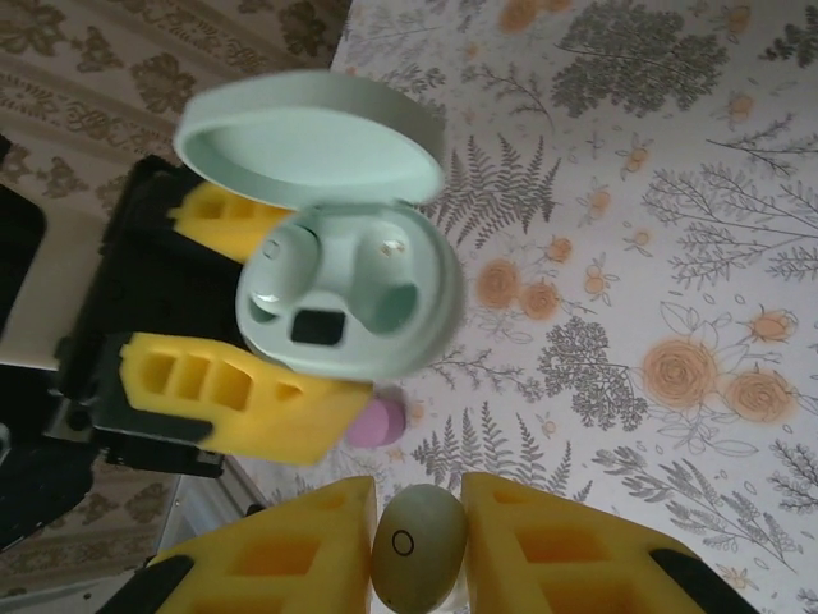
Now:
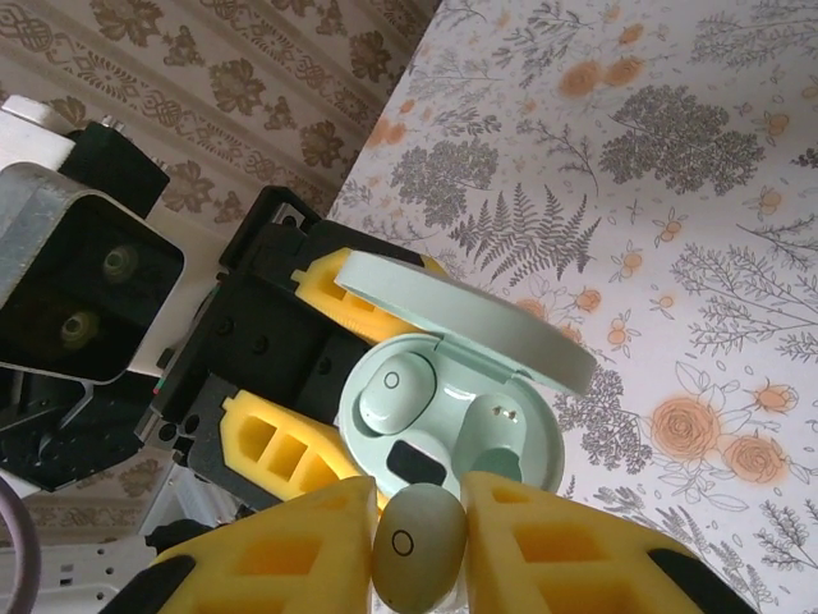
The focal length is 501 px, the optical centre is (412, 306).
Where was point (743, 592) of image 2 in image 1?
[763, 543]
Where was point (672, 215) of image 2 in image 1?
[636, 142]
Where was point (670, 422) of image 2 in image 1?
[662, 370]
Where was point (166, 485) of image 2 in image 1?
[174, 506]
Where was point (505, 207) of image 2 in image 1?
[460, 165]
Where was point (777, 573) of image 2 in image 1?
[798, 518]
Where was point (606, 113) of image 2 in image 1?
[551, 42]
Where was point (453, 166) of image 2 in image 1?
hidden
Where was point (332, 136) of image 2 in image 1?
hidden
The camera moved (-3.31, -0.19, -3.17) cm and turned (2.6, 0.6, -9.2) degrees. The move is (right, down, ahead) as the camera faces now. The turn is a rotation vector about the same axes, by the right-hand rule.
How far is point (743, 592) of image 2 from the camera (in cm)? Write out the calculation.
In image 1: (763, 543)
Lens distortion: small
Corrected for the turn = (763, 543) rotated by (-2.6, -0.6, 9.2) degrees = (719, 624)
Parallax in y = 624 - 592 = 32 px
Pixels from centre = 624 - 306 = 318 px
Depth = (focal length * move down - pixels from centre * move ahead) / parallax = (501 * (-0.19) - 318 * (-3.17)) / 32 = (-95.19 - (-1008.06)) / 32 = 912.87 / 32 = 28.5 cm
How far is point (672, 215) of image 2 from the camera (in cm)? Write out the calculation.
In image 1: (636, 142)
Lens distortion: small
Corrected for the turn = (636, 142) rotated by (-2.6, -0.6, 9.2) degrees = (648, 204)
Parallax in x = 648 - 672 = -24 px
Pixels from centre = 648 - 412 = 236 px
Depth = (focal length * move right - pixels from centre * move ahead) / parallax = (501 * (-3.31) - 236 * (-3.17)) / (-24) = (-1658.31 - (-748.12)) / (-24) = -910.19 / (-24) = 37.9 cm
